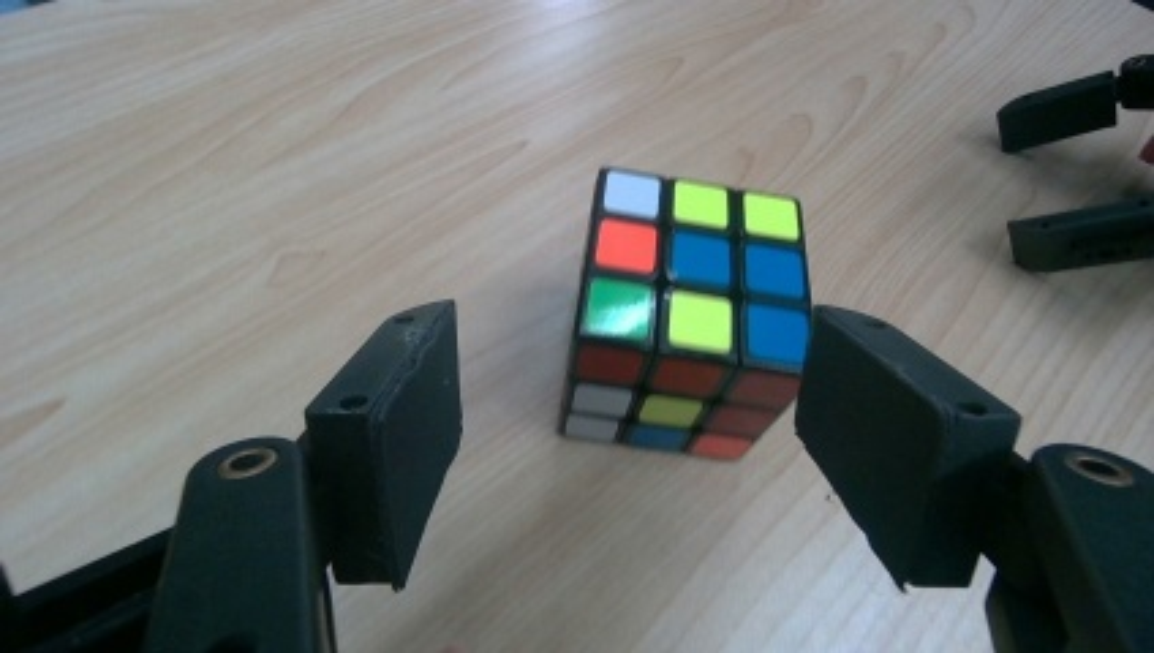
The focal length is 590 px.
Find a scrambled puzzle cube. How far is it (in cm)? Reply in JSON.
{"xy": [689, 330], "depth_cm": 13.3}
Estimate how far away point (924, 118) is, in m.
0.279
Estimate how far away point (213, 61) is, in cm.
24.9
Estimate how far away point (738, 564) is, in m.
0.163
